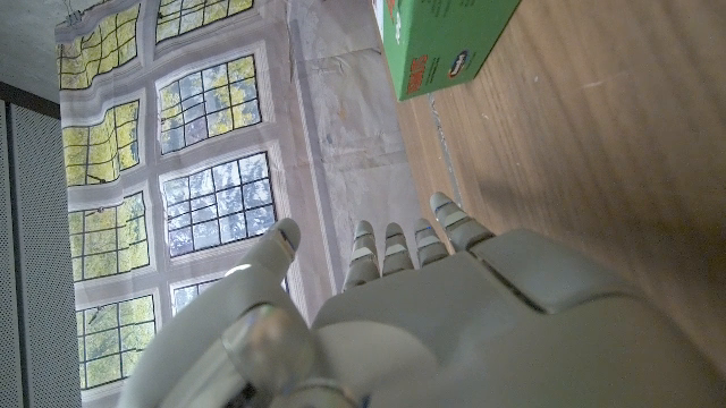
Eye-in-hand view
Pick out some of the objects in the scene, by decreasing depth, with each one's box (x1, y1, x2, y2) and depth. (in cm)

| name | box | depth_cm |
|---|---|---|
| window print curtain | [56, 0, 419, 407] | 62.3 |
| green cardboard box | [372, 0, 520, 101] | 12.9 |

